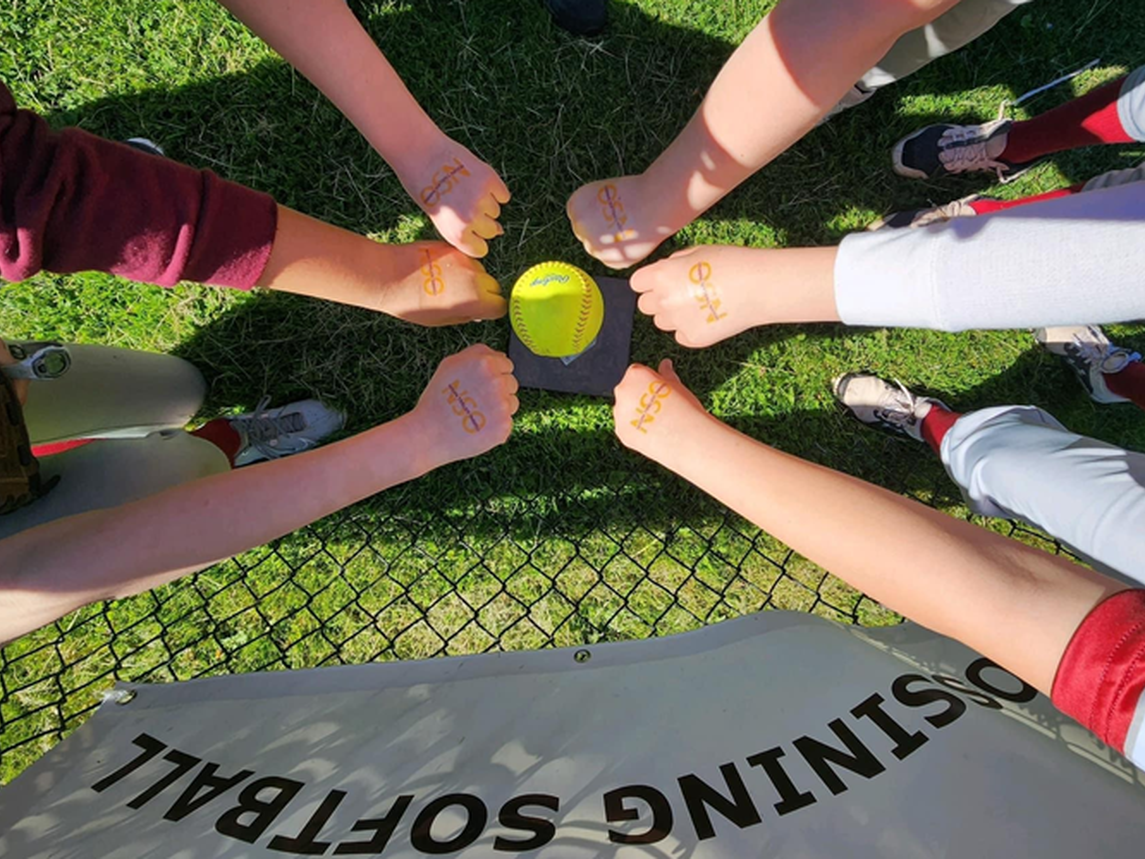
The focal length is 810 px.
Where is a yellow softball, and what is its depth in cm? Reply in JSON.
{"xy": [556, 310], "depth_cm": 90.8}
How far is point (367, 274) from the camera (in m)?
0.85
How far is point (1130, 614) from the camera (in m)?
0.58
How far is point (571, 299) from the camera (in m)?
0.91
